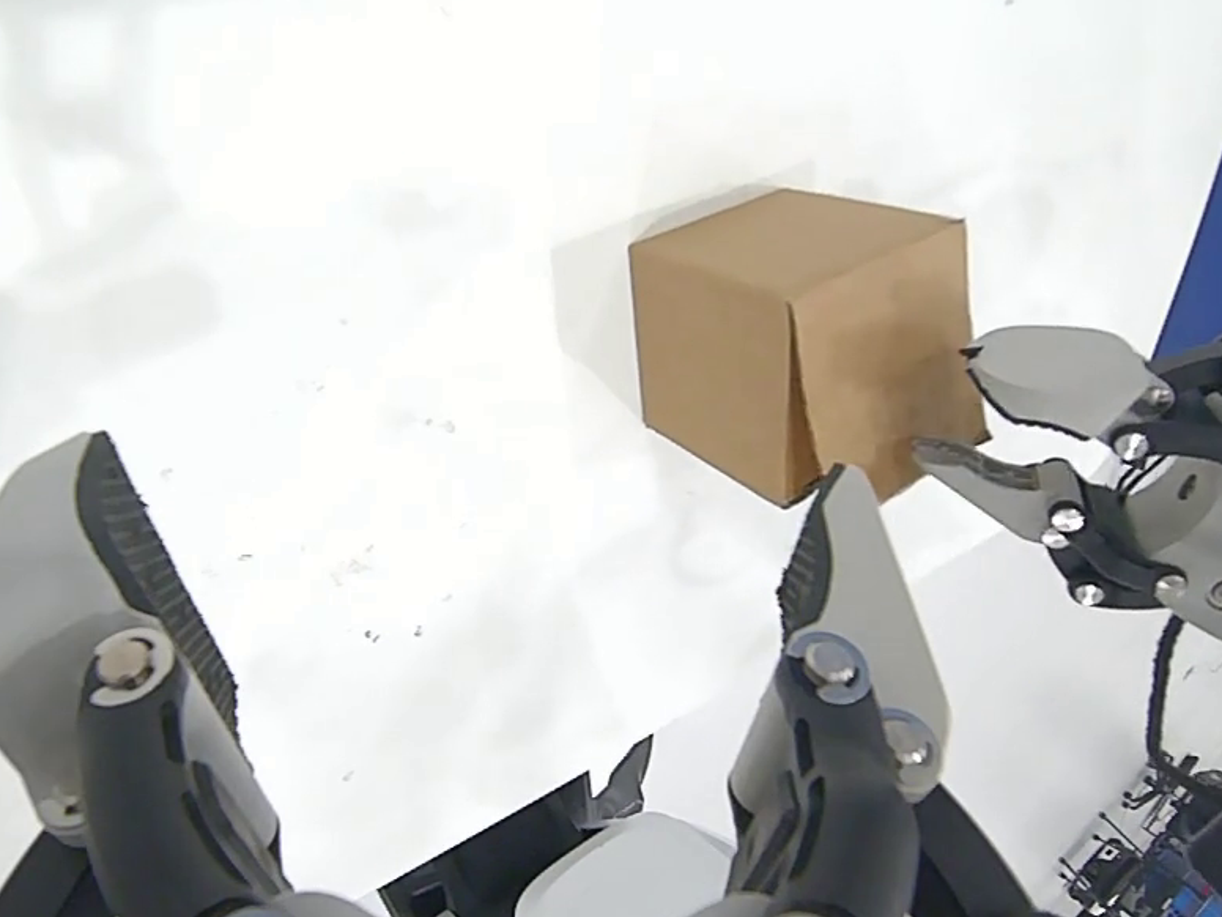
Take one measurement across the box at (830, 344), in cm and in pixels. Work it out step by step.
Physical size ≈ 11.8 cm
Endpoints: (640, 364), (970, 331)
Size in the image = √((970 - 640)² + (364 - 331)²) = 332 px
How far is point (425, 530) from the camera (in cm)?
29.2
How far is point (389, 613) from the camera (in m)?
0.301
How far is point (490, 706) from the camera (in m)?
0.356
